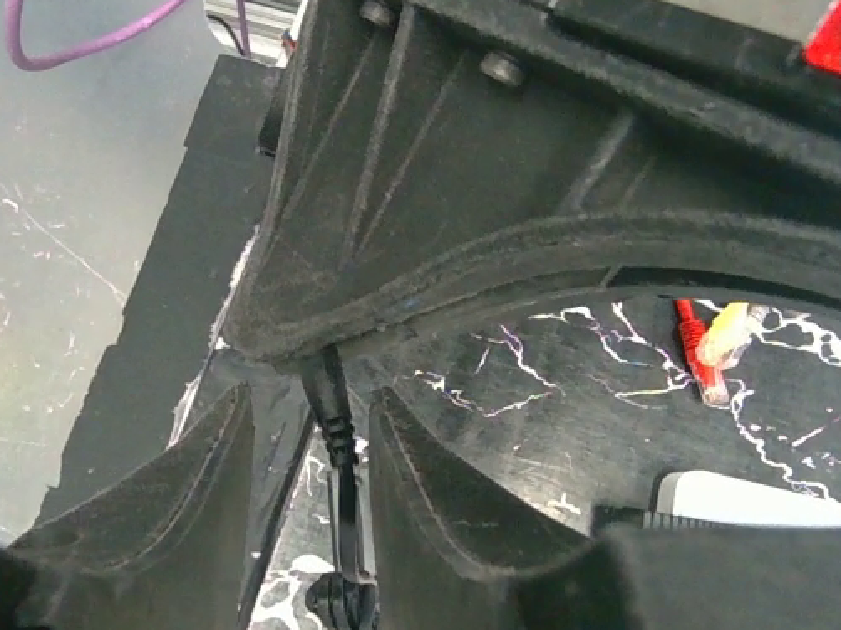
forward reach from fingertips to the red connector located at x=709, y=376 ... 12.0cm.
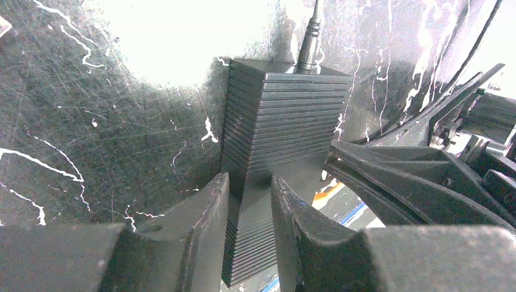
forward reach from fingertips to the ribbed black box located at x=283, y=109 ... 1.6cm.
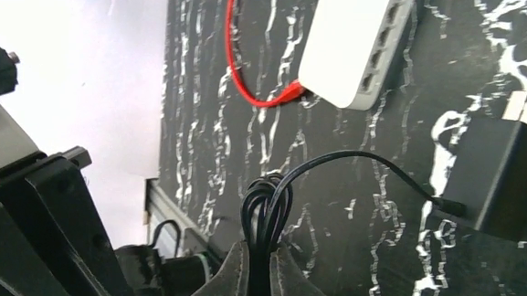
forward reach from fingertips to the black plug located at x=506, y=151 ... 4.6cm.
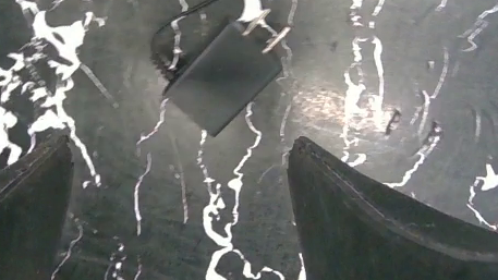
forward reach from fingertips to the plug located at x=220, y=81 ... 6.4cm.
